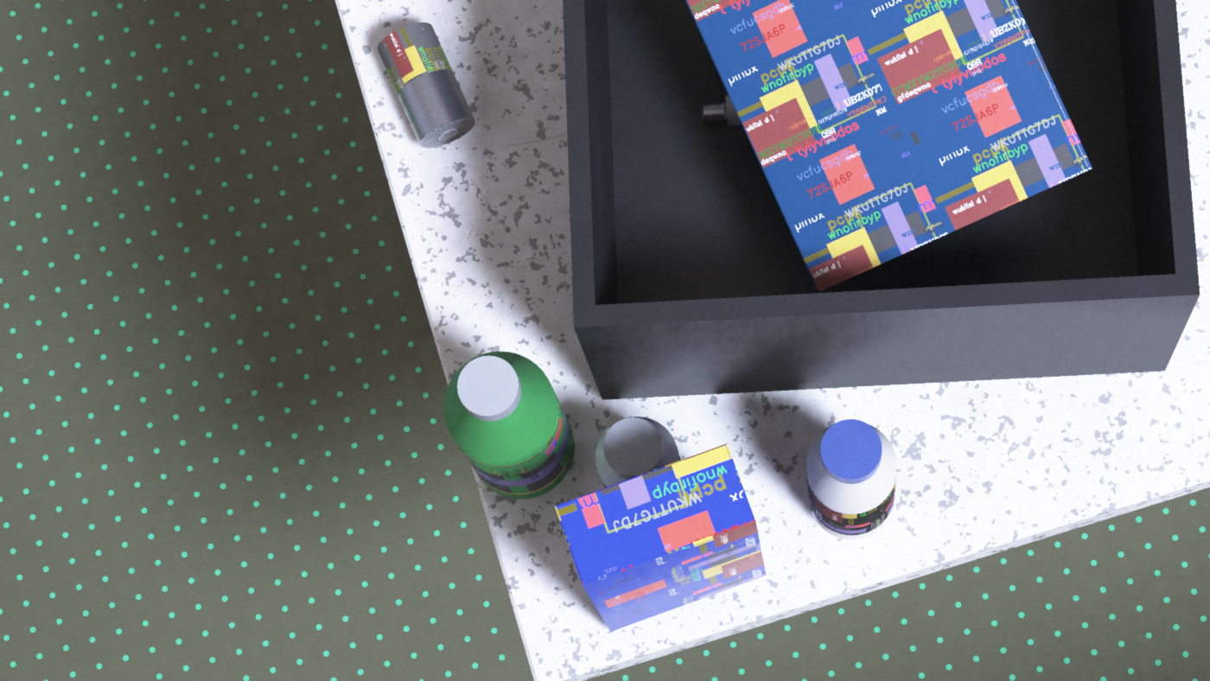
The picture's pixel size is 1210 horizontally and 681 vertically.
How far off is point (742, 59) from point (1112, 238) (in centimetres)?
23.7

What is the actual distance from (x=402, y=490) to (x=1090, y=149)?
0.872m

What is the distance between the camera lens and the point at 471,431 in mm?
1510

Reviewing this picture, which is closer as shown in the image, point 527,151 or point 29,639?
point 527,151

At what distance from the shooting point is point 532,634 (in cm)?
161.2

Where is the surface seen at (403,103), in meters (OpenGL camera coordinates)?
(-0.110, 0.129, -1.661)

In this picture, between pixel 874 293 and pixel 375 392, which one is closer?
pixel 874 293

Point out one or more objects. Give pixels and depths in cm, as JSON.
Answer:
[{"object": "bottle", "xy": [509, 424], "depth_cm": 150.1}, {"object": "box", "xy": [664, 538], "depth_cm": 144.3}]

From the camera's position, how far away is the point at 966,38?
4.959ft

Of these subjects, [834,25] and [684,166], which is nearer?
[834,25]

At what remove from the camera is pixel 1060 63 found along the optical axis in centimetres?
165.6

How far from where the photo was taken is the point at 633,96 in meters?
1.672

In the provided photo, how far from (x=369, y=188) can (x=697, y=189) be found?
32.04 inches

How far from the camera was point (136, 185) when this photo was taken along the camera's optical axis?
245.0 cm

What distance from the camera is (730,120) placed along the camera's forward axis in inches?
64.99

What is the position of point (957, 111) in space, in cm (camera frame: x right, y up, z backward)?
(17.6, 11.4, -151.7)

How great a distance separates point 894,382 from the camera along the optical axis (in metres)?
1.620

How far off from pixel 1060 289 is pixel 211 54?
1.165 m
